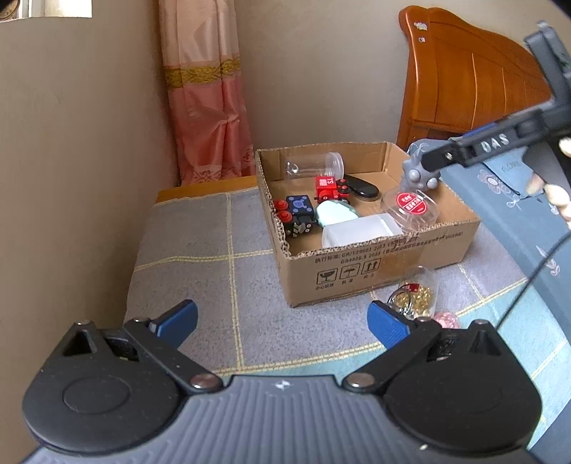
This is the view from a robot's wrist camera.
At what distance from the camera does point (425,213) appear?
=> 30.6 centimetres.
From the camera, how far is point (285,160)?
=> 42.3 centimetres.
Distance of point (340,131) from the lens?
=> 110.8 centimetres.
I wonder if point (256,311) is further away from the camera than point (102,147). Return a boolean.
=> False
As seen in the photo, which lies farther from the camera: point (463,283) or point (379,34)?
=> Point (379,34).
